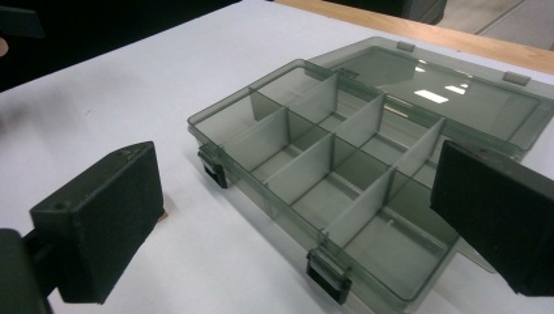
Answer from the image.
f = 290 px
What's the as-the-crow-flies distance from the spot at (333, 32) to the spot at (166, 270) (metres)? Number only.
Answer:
0.373
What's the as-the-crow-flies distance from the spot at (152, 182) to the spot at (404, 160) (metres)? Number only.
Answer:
0.152
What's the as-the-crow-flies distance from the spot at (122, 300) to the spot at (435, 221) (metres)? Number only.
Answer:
0.198
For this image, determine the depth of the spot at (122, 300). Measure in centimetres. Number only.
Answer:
17.5
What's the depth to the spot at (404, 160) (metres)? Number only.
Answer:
0.178
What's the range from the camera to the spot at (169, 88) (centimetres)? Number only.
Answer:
34.8
